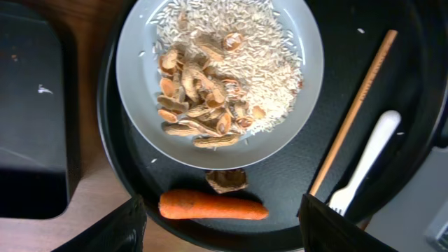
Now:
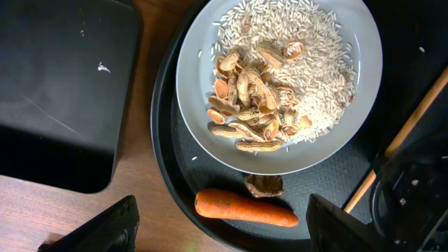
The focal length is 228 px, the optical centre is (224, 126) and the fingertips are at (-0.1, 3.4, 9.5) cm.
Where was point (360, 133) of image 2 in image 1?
[313, 118]
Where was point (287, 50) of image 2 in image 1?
[226, 42]
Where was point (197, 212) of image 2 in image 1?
[161, 215]
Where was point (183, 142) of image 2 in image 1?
[139, 145]
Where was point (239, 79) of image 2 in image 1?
[182, 75]
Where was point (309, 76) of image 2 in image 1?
[253, 66]
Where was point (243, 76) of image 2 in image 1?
[186, 72]
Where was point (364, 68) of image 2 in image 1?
[308, 53]
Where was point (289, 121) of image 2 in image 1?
[240, 113]
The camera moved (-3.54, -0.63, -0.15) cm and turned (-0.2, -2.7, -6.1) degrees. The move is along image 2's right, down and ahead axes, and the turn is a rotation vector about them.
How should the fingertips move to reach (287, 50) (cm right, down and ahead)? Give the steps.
Same point in image 1: (226, 42)
Lens distortion: small
Corrected for the turn = (226, 42) rotated by (0.2, 2.7, 6.1) degrees = (246, 42)
Shift in x = 246 - 287 = -41 px
Pixels from centre = 246 - 224 = 22 px
Depth = (focal length · move right - pixels from centre · move ahead) / shift = (228 · (-3.54) - 22 · (-0.15)) / (-41) = (-807.12 - (-3.3)) / (-41) = -803.82 / (-41) = 19.6 cm
Right of the camera = (x - centre x) · depth / focal length = (287 - 224) · 19.6 / 228 = 5.4 cm
Down from the camera = (y - centre y) · depth / focal length = (50 - 126) · 19.6 / 228 = -6.5 cm
Offset = (right, down, depth) - fingertips = (5.4, -6.5, 19.6) - (-0.1, 3.4, 9.5) = (5.5, -9.9, 10.1) cm
Between the fingers? no
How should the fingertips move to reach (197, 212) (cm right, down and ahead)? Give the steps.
Same point in image 1: (161, 215)
Lens distortion: small
Corrected for the turn = (161, 215) rotated by (0.2, 2.7, 6.1) degrees = (164, 206)
Shift in x = 164 - 197 = -33 px
Pixels from centre = 164 - 224 = -60 px
Depth = (focal length · move right - pixels from centre · move ahead) / shift = (228 · (-3.54) - (-60) · (-0.15)) / (-33) = (-807.12 - 9) / (-33) = -816.12 / (-33) = 24.7 cm
Right of the camera = (x - centre x) · depth / focal length = (197 - 224) · 24.7 / 228 = -2.9 cm
Down from the camera = (y - centre y) · depth / focal length = (212 - 126) · 24.7 / 228 = 9.3 cm
Offset = (right, down, depth) - fingertips = (-2.9, 9.3, 24.7) - (-0.1, 3.4, 9.5) = (-2.8, 5.9, 15.2) cm
Between the fingers? no
